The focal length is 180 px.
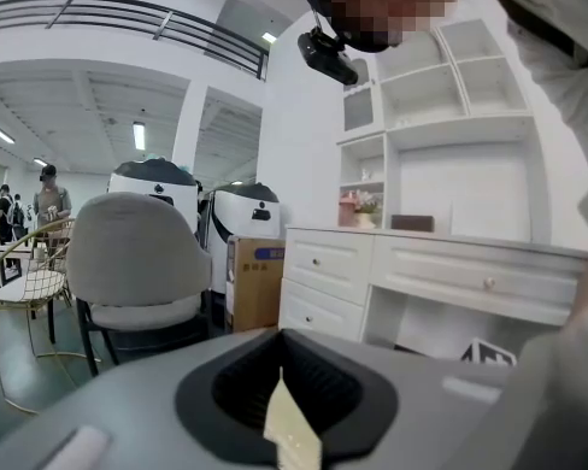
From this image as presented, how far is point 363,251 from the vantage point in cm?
52.7

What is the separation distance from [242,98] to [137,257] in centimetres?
235.4

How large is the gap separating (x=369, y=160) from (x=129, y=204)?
1232 millimetres

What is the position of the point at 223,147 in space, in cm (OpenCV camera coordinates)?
(-149.5, -190.6, 352.8)

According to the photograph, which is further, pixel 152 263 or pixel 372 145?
pixel 372 145

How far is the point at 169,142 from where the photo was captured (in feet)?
10.061

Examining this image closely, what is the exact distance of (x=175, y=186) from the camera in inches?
33.28

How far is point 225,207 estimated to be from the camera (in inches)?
48.67

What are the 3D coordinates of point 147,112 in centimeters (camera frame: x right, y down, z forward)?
(-226.5, -197.1, 203.1)

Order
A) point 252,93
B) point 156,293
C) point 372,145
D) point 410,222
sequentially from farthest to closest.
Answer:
point 252,93
point 372,145
point 410,222
point 156,293

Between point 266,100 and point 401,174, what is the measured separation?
6.506ft

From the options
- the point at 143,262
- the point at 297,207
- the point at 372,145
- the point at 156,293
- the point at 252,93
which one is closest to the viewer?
the point at 143,262

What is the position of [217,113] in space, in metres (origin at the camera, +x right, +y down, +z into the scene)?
(-1.102, -1.813, 2.266)

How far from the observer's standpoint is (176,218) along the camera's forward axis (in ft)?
1.220

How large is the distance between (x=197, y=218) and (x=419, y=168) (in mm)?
1341

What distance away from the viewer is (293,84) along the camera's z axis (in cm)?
164.7

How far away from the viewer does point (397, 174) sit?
920mm

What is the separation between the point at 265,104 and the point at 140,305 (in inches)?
99.63

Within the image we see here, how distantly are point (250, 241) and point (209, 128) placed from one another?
2920mm

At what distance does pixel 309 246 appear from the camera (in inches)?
26.95

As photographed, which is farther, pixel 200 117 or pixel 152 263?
pixel 200 117

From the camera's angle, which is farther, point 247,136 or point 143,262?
point 247,136

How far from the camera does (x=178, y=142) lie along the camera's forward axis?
4.958 ft
